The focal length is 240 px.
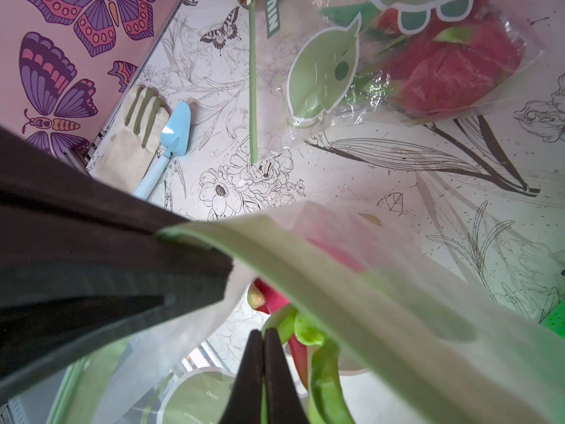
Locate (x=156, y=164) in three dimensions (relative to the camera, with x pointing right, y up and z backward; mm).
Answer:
(-240, 85, -432)

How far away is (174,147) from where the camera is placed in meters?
0.43

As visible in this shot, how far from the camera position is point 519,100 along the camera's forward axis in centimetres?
30.0

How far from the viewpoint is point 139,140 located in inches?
18.07

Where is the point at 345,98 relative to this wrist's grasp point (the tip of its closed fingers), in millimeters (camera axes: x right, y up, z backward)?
(82, 176, -194)

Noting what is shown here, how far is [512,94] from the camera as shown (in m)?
0.30

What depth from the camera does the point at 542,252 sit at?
0.925 feet

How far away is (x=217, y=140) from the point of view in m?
0.42

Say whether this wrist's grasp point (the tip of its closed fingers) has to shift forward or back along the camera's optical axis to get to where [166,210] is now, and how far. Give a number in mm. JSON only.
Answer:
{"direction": "back", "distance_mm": 41}

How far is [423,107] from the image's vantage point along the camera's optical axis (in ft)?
0.90

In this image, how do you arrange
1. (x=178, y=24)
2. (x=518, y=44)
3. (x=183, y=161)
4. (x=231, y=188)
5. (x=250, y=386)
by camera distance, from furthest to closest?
(x=178, y=24)
(x=183, y=161)
(x=231, y=188)
(x=518, y=44)
(x=250, y=386)

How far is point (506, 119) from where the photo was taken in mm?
302

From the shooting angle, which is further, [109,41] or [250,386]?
[109,41]

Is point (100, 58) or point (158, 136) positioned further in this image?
point (100, 58)

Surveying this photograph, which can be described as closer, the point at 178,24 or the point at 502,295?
the point at 502,295

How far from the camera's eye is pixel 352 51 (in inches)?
10.44

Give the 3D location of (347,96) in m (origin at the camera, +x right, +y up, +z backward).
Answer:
(0.076, 0.128, -0.289)

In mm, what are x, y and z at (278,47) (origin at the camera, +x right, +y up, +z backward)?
(-8, 215, -330)

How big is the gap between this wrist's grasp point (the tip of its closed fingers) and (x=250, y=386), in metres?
0.03

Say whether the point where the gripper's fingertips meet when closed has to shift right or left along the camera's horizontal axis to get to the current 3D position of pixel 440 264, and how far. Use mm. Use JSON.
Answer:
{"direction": "right", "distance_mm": 196}

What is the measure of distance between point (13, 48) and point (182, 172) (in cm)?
35.9

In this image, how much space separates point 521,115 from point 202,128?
444mm

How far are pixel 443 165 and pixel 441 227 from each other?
73mm

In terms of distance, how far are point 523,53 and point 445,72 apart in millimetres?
57

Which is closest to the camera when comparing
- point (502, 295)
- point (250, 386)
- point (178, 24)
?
point (250, 386)

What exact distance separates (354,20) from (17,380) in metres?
0.36

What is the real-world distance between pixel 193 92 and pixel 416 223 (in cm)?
42.8
